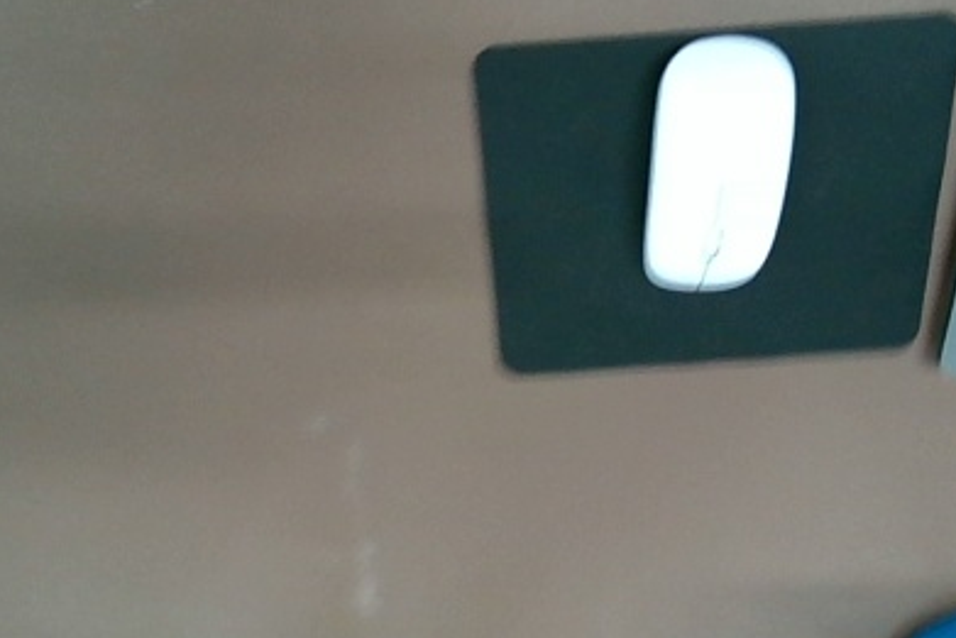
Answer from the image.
Question: How much is the width of the mouse at (722, 133)?
a) 6.1 centimetres
b) 3.2 centimetres
c) 11.7 centimetres
d) 22.4 centimetres
Answer: a) 6.1 centimetres

Question: What length does the mouse at (722, 133) have?
a) 11.5 centimetres
b) 8.0 centimetres
Answer: a) 11.5 centimetres

